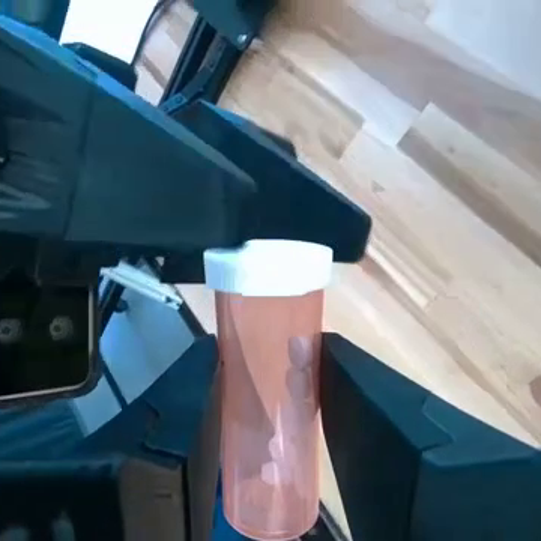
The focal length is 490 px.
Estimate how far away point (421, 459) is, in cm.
5.8
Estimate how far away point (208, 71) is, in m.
0.56
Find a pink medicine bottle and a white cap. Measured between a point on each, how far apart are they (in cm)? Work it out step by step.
Pink medicine bottle: at (262, 392), depth ≈ 9.7 cm
White cap: at (266, 269), depth ≈ 9.3 cm
Offset in the image plane ≈ 2.5 cm
Depth offset = 9.7 - 9.3 = 0.4 cm
Total distance = √(offset in the image plane² + depth offset²) = √(2.5² + 0.4²) = 2.5 cm
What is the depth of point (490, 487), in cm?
4.6
